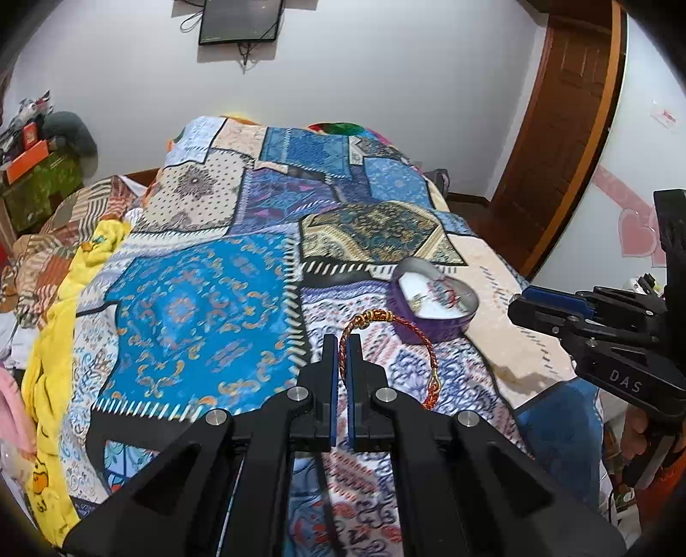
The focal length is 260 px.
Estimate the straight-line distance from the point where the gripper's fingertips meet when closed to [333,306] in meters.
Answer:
0.139

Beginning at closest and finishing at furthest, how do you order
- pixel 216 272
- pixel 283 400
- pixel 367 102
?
pixel 283 400 < pixel 216 272 < pixel 367 102

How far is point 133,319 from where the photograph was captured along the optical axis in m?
0.218

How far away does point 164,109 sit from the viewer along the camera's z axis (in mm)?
952

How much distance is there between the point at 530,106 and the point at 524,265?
4.657ft

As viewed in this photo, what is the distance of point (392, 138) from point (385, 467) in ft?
5.732

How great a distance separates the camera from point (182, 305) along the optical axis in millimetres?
242

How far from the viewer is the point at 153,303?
0.232m

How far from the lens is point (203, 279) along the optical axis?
0.880ft

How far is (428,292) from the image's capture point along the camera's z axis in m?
0.274

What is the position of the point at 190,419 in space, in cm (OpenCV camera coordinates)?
(-11.4, 10.7, 15.1)

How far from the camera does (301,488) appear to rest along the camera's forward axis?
0.141 metres

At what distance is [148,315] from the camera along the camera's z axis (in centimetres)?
22.4

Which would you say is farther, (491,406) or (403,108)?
(403,108)

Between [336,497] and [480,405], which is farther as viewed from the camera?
[480,405]

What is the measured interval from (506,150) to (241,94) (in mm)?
2057

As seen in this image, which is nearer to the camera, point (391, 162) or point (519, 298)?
point (519, 298)

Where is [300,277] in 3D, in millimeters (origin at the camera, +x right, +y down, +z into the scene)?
(-46, 1, 279)

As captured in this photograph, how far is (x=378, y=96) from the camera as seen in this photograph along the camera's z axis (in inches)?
51.06

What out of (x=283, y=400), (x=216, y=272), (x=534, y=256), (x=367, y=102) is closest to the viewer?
(x=283, y=400)

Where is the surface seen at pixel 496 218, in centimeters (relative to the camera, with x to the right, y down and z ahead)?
(134.8, -50.9, 200.6)

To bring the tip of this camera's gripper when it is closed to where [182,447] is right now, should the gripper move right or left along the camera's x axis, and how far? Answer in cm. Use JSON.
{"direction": "left", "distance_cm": 4.4}

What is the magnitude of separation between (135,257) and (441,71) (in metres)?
1.836

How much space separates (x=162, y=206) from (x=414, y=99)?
5.135ft

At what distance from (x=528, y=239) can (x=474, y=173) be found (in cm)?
71.4

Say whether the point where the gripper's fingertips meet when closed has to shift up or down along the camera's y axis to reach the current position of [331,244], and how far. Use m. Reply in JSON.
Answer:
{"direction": "up", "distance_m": 0.074}

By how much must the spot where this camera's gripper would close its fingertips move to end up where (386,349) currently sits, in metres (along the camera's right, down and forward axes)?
(0.040, 0.032, 0.103)
